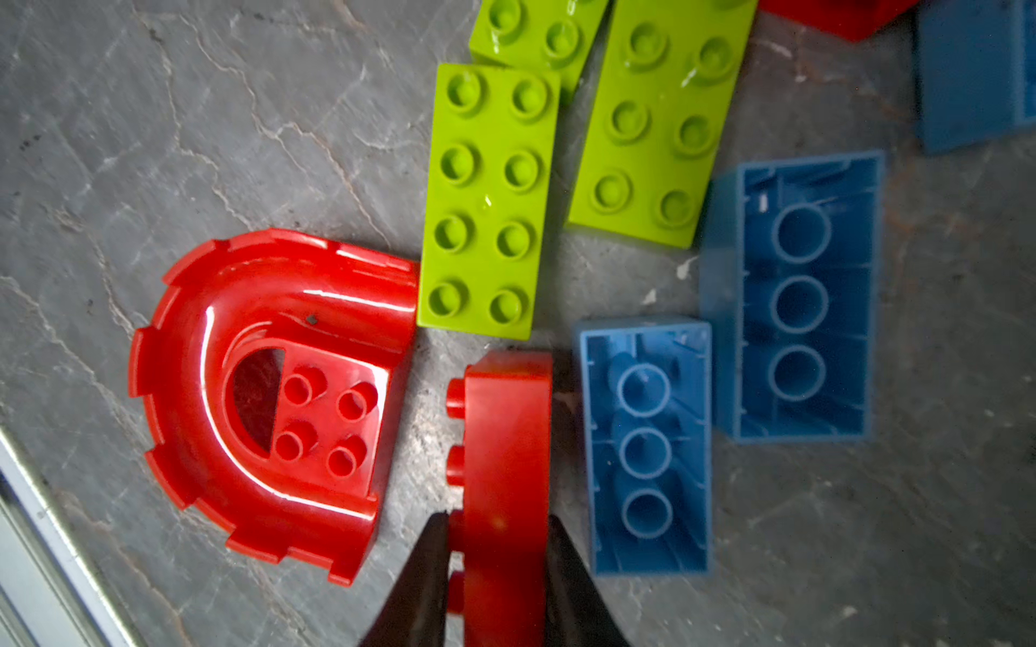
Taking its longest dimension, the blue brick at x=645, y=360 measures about 7 cm.
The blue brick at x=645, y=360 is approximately 3 cm in width.
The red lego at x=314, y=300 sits 11 cm from the camera.
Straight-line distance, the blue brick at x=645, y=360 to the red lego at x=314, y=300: 10 cm.
